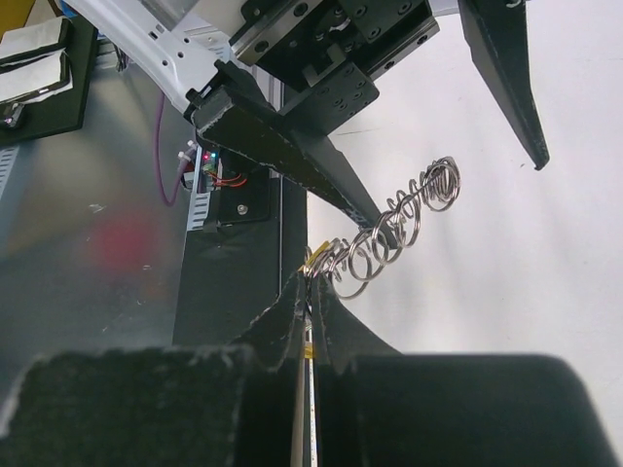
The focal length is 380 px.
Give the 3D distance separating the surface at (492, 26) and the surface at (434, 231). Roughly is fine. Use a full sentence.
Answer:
The distance of the surface at (492, 26) from the surface at (434, 231) is about 32 centimetres.
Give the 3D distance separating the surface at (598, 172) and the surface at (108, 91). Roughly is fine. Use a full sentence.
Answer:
The distance of the surface at (598, 172) from the surface at (108, 91) is about 75 centimetres.
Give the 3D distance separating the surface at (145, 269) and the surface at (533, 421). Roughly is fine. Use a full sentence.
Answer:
The distance of the surface at (145, 269) from the surface at (533, 421) is about 53 centimetres.
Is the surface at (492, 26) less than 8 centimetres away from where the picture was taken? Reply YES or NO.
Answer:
NO
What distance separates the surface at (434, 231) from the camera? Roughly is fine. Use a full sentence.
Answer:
The distance between the lens and the surface at (434, 231) is 45 centimetres.
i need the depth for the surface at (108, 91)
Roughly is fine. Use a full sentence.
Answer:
The camera is separated from the surface at (108, 91) by 66 centimetres.
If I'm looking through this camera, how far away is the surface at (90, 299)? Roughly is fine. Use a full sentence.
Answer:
The surface at (90, 299) is at a depth of 50 centimetres.
